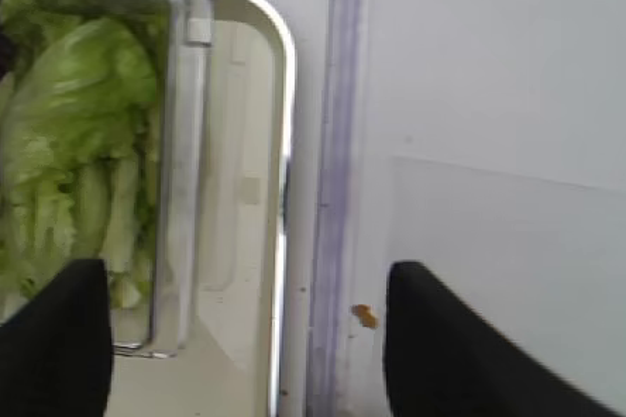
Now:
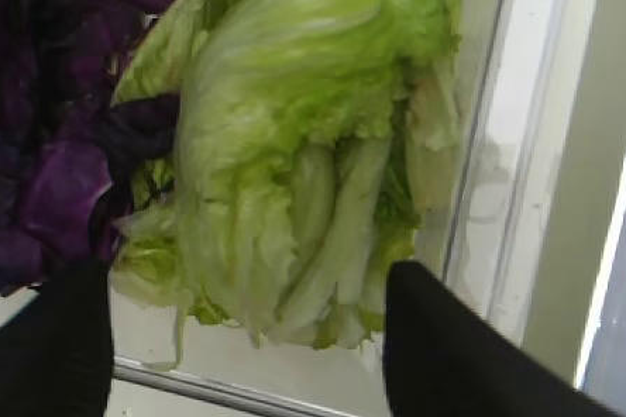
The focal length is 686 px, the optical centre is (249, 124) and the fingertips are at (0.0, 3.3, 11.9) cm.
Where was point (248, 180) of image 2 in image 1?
[41, 190]
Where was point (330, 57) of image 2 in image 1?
[77, 105]
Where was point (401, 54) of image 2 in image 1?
[132, 102]
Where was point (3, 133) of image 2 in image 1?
out of view
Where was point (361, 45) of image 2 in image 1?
[98, 97]
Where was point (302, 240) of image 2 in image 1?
[85, 231]
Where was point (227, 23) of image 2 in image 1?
[18, 89]
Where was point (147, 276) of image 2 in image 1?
out of view
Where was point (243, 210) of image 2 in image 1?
[39, 211]
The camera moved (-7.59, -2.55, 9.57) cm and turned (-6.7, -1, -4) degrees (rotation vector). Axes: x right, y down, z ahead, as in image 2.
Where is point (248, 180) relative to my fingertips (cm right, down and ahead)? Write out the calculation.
In image 1: (41, 190)
Lens distortion: small
Corrected for the turn = (41, 190) rotated by (6.7, 1, 4) degrees = (53, 95)
Disparity in x = 53 − 248 = -195 px
Pixels from centre = 53 − 249 = -196 px
Depth = (focal length × move right − pixels from centre × move ahead) / disparity = (686 × (-7.59) − (-196) × 9.57) / (-195) = (-5206.74 − (-1875.72)) / (-195) = -3331.02 / (-195) = 17.1 cm
Right of the camera = (x − centre x) × depth / focal length = (248 − 249) × 17.1 / 686 = 0.0 cm
Down from the camera = (y − centre y) × depth / focal length = (180 − 124) × 17.1 / 686 = 1.4 cm
Offset = (right, down, depth) − fingertips = (0.0, 1.4, 17.1) − (0.0, 3.3, 11.9) = (0.0, -1.9, 5.2) cm
Between the fingers? no
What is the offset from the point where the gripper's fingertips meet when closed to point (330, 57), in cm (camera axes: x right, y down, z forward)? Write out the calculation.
In image 1: (77, 105)
Lens distortion: small
Corrected for the turn = (77, 105) rotated by (6.7, 1, 4) degrees = (92, 13)
Disparity in x = 92 − 330 = -238 px
Pixels from centre = 92 − 249 = -157 px
Depth = (focal length × move right − pixels from centre × move ahead) / disparity = (686 × (-7.59) − (-157) × 9.57) / (-238) = (-5206.74 − (-1502.49)) / (-238) = -3704.25 / (-238) = 15.6 cm
Right of the camera = (x − centre x) × depth / focal length = (330 − 249) × 15.6 / 686 = 1.8 cm
Down from the camera = (y − centre y) × depth / focal length = (57 − 124) × 15.6 / 686 = -1.5 cm
Offset = (right, down, depth) − fingertips = (1.8, -1.5, 15.6) − (0.0, 3.3, 11.9) = (1.8, -4.8, 3.7) cm
Between the fingers? no
